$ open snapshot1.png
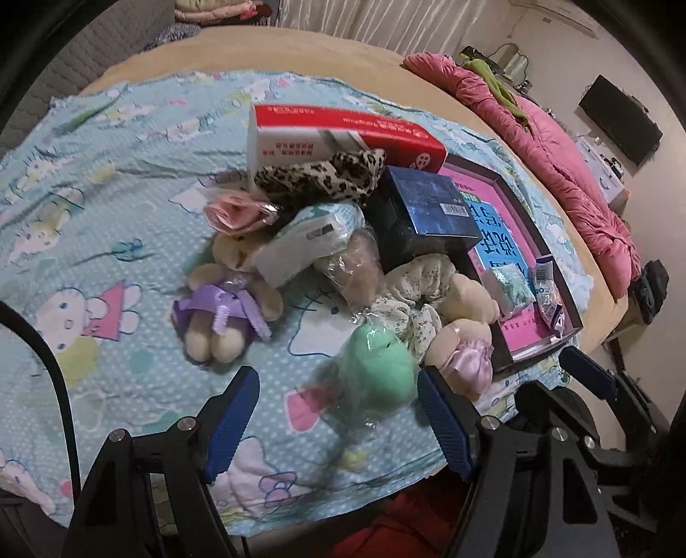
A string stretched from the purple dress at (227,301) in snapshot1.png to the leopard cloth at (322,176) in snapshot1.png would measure 0.089 m.
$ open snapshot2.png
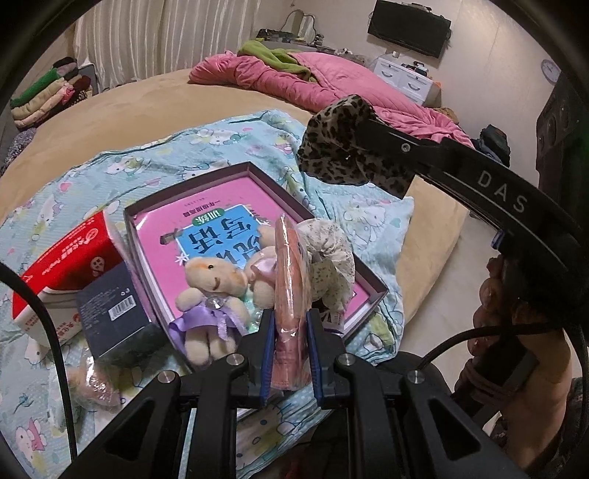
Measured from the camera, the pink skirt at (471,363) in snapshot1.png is 0.156 m away.
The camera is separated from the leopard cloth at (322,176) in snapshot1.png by 0.141 m.
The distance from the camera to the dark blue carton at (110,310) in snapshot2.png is 0.150 m.
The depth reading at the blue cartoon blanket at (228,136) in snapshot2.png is 0.472 m.
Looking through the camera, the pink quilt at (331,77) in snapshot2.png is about 0.722 m away.
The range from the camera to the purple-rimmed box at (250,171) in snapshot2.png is 0.369 m.
